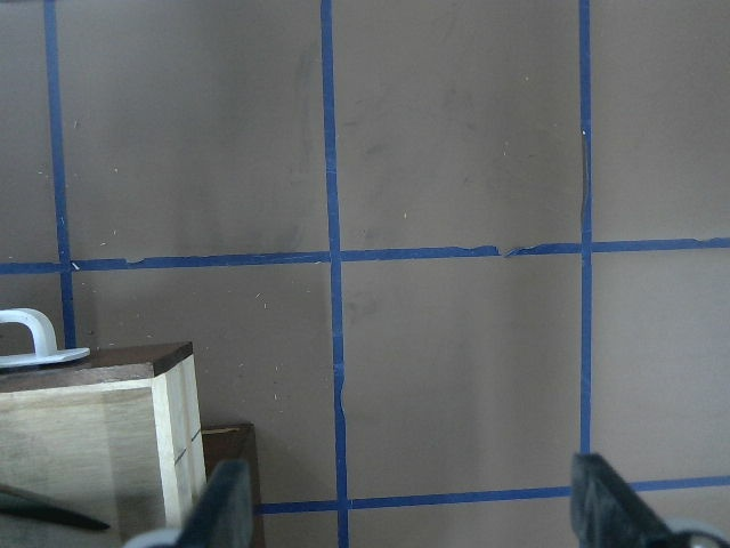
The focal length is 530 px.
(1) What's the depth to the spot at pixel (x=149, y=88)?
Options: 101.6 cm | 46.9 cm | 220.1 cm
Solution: 46.9 cm
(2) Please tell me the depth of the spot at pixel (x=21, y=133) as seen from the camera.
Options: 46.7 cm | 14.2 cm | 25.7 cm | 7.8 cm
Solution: 46.7 cm
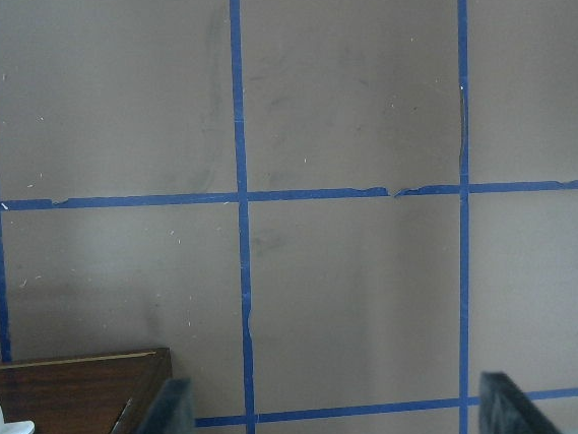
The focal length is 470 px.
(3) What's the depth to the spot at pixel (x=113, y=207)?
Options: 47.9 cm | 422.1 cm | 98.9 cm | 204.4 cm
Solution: 47.9 cm
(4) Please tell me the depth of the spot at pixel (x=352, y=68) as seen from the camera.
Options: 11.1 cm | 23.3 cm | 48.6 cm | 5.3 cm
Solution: 48.6 cm
